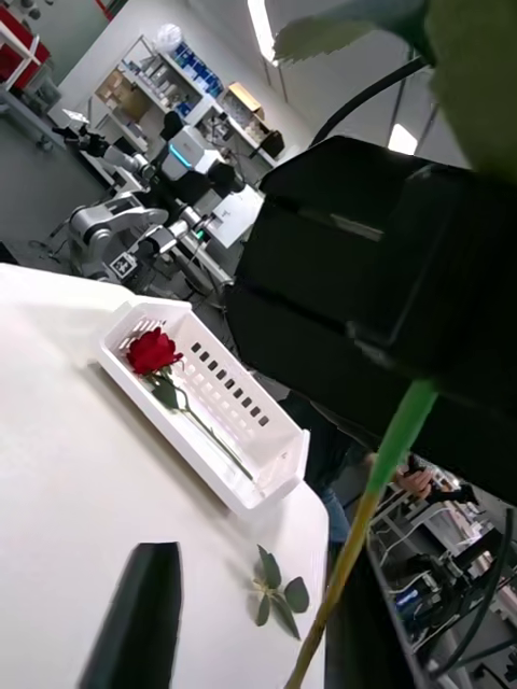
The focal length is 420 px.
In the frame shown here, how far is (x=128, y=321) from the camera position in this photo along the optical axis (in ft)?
2.127

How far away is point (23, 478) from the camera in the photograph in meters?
0.388

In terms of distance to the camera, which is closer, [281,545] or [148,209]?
[281,545]

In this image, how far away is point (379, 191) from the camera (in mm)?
103

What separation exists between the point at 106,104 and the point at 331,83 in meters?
2.953

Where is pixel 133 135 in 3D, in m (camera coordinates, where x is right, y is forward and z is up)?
(-1.612, 5.499, 2.755)

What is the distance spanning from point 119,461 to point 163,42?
250.25 inches

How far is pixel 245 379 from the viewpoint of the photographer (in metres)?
0.848

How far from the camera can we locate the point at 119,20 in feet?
17.616

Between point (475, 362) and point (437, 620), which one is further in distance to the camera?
point (437, 620)

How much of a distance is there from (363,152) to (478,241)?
0.052m

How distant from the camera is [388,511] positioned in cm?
406.6

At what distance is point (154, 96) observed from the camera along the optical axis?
5.430m

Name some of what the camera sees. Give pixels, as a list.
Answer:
- stem (387, 469)

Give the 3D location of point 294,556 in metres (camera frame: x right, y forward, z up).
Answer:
(0.063, 0.685, -0.345)

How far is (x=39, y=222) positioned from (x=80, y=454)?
10.299ft

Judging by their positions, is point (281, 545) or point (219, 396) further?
point (219, 396)

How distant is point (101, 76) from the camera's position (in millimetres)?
5484
